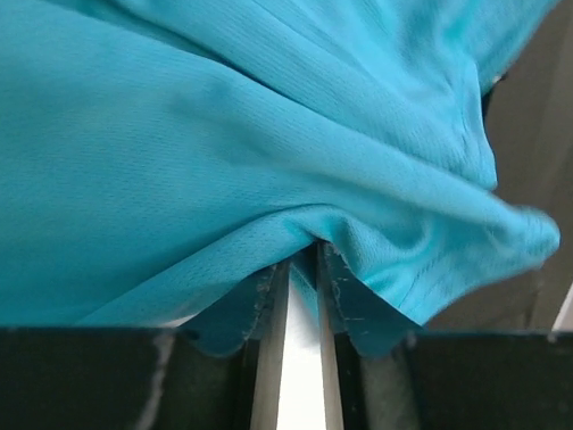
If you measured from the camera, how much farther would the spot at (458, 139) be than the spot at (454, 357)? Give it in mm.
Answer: 121 mm
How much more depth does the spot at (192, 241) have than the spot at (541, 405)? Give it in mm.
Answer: 96 mm
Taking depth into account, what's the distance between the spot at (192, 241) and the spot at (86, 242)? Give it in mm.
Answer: 27 mm
